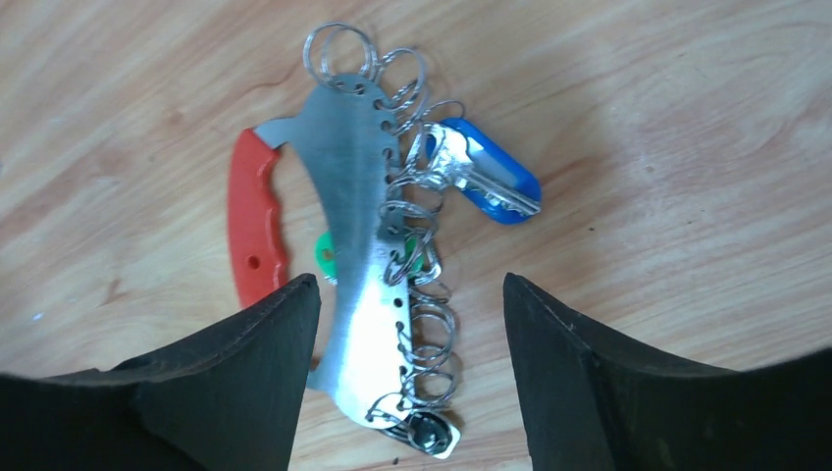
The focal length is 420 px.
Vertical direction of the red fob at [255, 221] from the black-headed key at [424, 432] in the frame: up
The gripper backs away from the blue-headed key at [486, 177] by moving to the left.
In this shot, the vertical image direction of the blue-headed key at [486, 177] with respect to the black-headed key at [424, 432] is up.
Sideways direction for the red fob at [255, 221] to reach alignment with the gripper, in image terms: right.
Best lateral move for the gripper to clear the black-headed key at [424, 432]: left.
